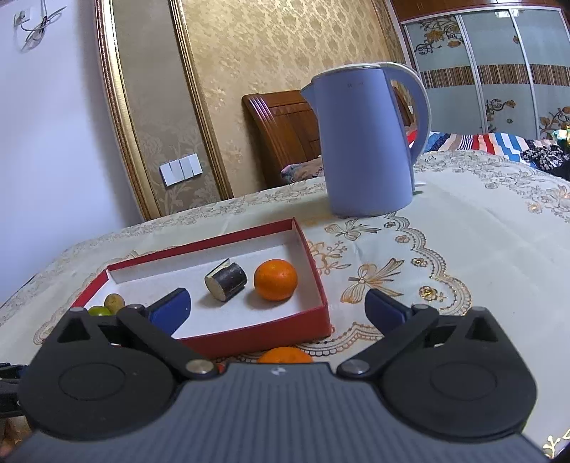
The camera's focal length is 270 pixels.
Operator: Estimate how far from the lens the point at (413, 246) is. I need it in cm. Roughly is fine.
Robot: around 28 centimetres
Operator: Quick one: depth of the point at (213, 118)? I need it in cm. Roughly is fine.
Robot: around 115 centimetres
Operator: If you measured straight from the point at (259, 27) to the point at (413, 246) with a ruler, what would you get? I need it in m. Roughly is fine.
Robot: around 1.53 metres
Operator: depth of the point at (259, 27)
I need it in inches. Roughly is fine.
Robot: around 48 inches
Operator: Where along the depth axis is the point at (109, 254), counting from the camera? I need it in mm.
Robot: around 546 millimetres
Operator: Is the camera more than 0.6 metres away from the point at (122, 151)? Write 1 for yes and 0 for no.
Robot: 1
